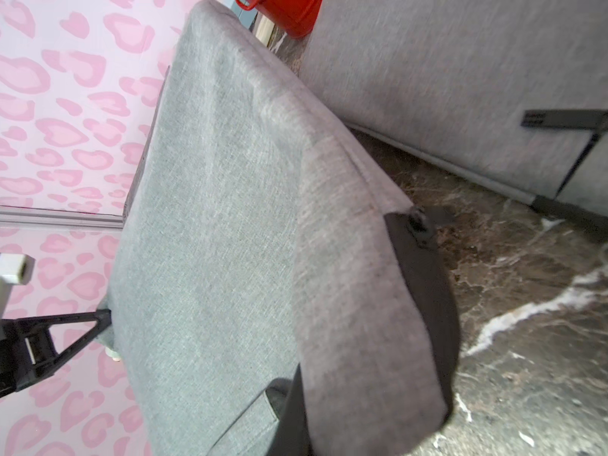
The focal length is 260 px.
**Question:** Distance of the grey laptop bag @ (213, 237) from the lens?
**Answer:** approx. 7.5 inches

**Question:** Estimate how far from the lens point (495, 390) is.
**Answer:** approx. 6.1 inches

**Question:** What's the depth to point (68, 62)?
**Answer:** approx. 17.7 inches

